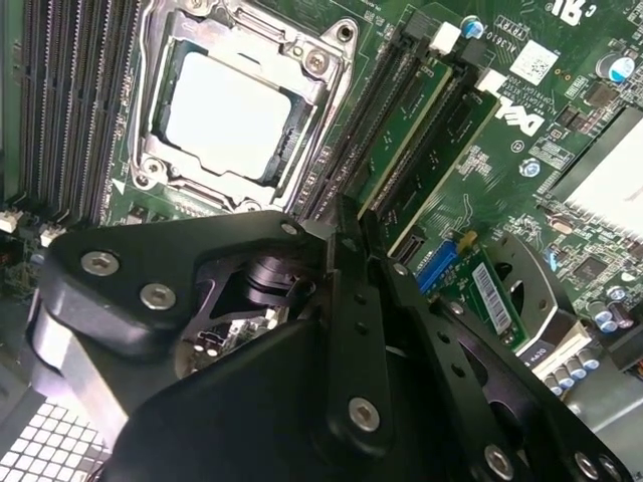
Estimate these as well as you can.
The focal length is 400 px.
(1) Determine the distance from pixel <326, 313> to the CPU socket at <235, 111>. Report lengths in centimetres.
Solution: 9.9 cm.
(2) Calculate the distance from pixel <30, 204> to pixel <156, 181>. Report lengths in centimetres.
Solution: 6.3 cm.
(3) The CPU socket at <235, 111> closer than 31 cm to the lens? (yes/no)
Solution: Yes.
